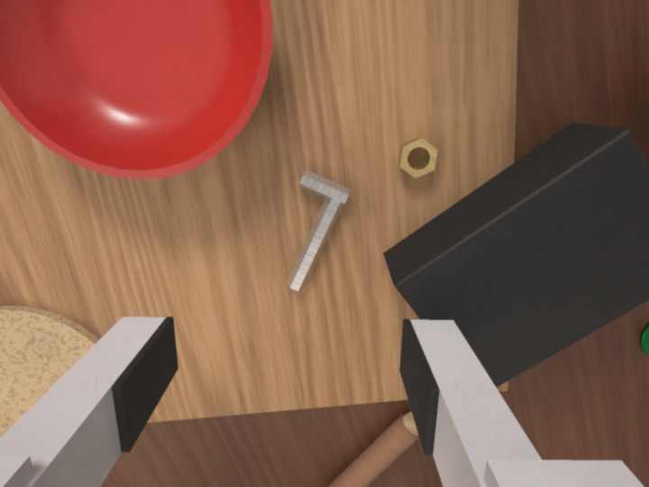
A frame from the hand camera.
Is the bowl at (134, 78) nearer than 0.1 m to the camera or not?
1: Yes 2: No
Answer: 2
Is the box at (536, 251) nearer than 0.25 m to the camera or not?
1: No 2: Yes
Answer: 2
Is the marker at (379, 454) nearer than 0.5 m to the camera or not?
1: Yes 2: No
Answer: 1
Is the hex key at (320, 226) nearer than 0.083 m to the camera or not?
1: Yes 2: No
Answer: 2
Is the point at (404, 105) nearer than 0.27 m to the camera or not?
1: Yes 2: No
Answer: 1
Is the nut at (428, 160) nearer than 0.32 m to the camera or not?
1: Yes 2: No
Answer: 1
